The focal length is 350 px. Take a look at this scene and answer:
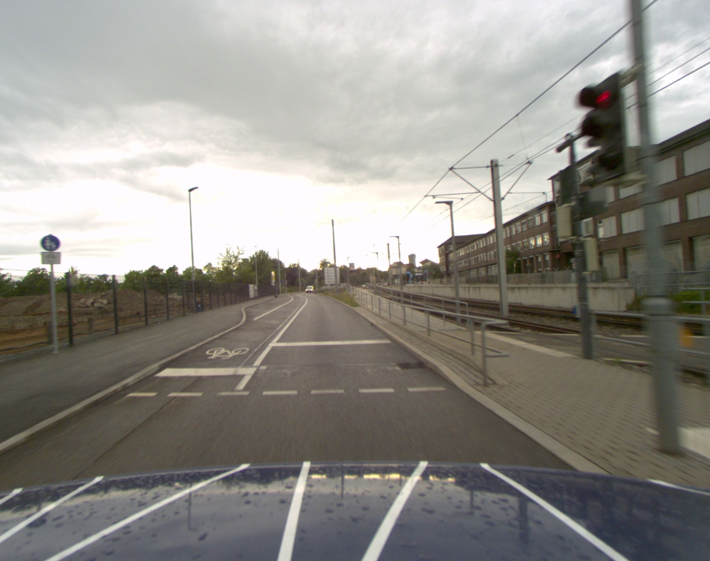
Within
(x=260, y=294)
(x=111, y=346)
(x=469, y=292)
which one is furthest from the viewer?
(x=260, y=294)

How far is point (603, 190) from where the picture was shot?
3.28 m

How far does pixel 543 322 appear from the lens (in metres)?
14.5

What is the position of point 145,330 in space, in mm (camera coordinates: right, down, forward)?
(-8396, 1991, 12700)

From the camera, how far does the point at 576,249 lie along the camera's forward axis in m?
7.28

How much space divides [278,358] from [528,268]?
245ft

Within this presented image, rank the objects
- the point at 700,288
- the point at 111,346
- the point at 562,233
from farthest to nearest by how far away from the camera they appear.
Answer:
the point at 700,288, the point at 111,346, the point at 562,233

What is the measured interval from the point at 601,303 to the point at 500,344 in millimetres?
10939

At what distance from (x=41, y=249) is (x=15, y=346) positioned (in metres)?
5.40

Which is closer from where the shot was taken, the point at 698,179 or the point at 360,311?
the point at 360,311

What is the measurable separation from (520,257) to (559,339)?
7214 cm

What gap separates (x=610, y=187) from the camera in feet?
10.7

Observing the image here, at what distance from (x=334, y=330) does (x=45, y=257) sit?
874 cm

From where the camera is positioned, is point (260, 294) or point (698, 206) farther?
point (260, 294)

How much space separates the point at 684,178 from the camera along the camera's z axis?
40.0 m

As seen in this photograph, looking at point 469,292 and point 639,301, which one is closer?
point 639,301

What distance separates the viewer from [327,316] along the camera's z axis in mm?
17706

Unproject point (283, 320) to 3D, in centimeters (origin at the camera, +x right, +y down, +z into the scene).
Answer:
(-357, 194, 1637)

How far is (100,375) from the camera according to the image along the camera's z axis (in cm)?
598

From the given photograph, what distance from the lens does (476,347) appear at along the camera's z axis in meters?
9.10

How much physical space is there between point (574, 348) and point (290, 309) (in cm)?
1719

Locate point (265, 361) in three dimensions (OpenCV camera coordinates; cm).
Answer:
(-207, 184, 762)

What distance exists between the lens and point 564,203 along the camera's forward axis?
7386 mm
